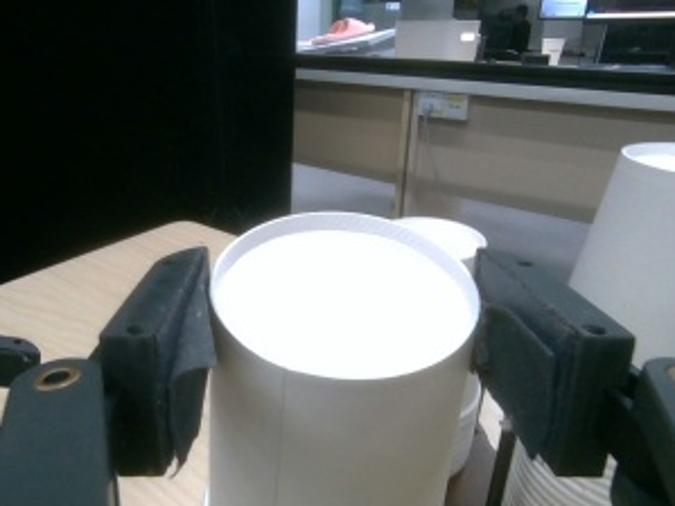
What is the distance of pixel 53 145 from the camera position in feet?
3.674

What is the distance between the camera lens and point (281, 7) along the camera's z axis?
126.2 cm

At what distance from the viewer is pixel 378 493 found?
0.283ft

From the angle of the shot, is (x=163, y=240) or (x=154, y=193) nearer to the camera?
(x=163, y=240)

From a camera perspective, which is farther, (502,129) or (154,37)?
(502,129)

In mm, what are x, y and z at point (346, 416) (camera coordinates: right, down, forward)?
(1, 26, 79)

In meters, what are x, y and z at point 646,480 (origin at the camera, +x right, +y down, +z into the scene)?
(0.040, 0.030, 0.068)

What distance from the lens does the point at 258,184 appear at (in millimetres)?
1555

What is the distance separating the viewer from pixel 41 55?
3.478 feet

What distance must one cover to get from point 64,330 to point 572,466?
16.66 inches

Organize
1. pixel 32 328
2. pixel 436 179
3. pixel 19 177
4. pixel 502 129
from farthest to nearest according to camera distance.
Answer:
pixel 436 179 → pixel 502 129 → pixel 19 177 → pixel 32 328

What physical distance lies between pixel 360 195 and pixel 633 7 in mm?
1313

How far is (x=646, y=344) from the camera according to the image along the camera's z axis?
17.9cm

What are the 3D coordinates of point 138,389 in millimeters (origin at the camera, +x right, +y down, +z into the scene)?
(-28, 19, 66)

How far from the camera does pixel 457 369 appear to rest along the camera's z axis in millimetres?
87

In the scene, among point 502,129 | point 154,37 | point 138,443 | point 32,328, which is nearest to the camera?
point 138,443

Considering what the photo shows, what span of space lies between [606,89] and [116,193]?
45.62 inches

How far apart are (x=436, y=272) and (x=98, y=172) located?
1319 mm

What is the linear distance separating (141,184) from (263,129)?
1.286 feet

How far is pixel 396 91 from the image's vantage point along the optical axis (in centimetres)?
169.8

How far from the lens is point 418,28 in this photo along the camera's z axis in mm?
1605

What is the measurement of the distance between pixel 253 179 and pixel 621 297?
4.691ft

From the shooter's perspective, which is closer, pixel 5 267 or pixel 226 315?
pixel 226 315
